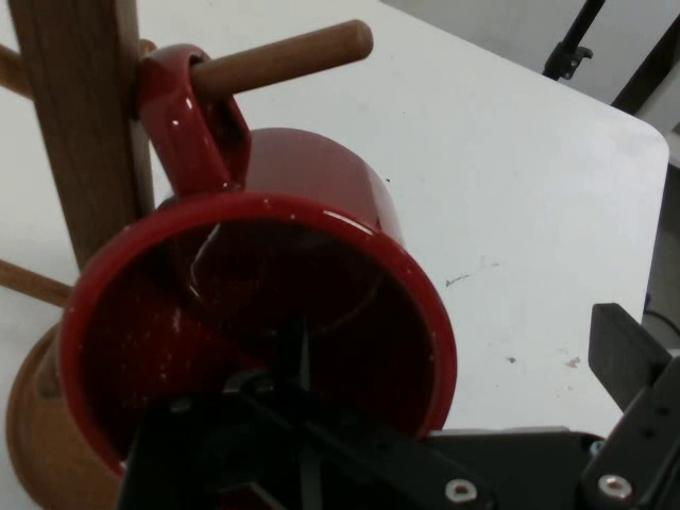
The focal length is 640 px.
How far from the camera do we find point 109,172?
0.577 feet

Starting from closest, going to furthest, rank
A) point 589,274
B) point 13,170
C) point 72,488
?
point 72,488 → point 13,170 → point 589,274

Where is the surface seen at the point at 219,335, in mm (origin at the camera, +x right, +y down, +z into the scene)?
(-41, 27, 217)

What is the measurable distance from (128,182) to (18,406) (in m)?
0.232

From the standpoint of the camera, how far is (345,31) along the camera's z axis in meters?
0.159

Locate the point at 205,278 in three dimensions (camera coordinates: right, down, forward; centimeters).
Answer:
(-4.4, 0.8, 21.0)

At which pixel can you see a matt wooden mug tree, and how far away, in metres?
[80,118], 0.160 metres

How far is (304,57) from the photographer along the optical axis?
161 millimetres

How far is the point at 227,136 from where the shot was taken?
0.615 feet

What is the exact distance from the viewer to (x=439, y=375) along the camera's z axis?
0.545 ft

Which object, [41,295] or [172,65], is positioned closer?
[172,65]

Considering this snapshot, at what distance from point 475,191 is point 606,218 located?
4.51 inches

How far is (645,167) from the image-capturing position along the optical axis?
23.18 inches

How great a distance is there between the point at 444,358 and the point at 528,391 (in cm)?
31.0

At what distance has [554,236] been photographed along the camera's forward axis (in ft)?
1.720

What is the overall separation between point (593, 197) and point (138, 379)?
0.467 metres

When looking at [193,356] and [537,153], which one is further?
[537,153]

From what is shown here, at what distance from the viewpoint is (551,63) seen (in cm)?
77.0
